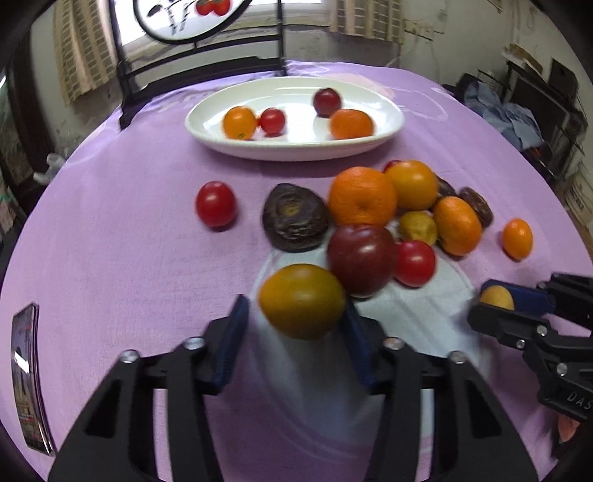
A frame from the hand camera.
> From the camera, which is not to the right of the other, the smooth orange at (x=363, y=196) or the tomato at (x=215, y=200)?
A) the tomato
B) the smooth orange
A
> If rows were numbered upward starting from the bottom edge, which of the smooth orange at (x=363, y=196) or the yellow-green fruit at (x=301, y=298) would be in a lower-numbered row?
A) the yellow-green fruit
B) the smooth orange
A
> In pixel coordinates, is x of the tomato at (x=215, y=200) minus x of the smooth orange at (x=363, y=196) positive or negative?
A) negative
B) positive
A
> Scanning the photo from top to bottom, which of the yellow-green fruit at (x=301, y=298) or the tomato at (x=215, y=200) would you reach last?
A) the yellow-green fruit
B) the tomato
A
